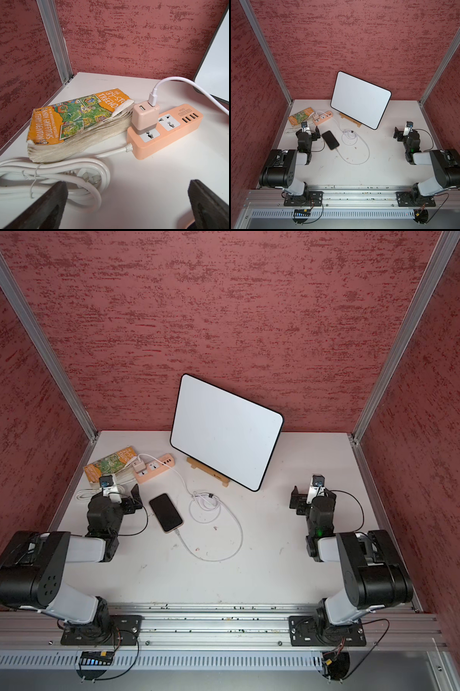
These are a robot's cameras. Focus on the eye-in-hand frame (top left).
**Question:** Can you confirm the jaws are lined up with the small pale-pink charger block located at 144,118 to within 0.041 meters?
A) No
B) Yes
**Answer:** B

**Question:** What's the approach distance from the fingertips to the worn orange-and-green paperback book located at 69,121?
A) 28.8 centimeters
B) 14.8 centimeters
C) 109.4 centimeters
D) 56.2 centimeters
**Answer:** B

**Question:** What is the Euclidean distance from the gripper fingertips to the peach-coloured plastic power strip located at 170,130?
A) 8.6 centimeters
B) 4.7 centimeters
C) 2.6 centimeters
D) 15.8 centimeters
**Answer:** D

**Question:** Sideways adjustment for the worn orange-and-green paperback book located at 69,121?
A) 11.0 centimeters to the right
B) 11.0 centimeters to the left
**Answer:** B

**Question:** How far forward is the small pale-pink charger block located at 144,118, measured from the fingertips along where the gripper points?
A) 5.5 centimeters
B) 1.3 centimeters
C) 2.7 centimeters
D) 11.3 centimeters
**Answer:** D

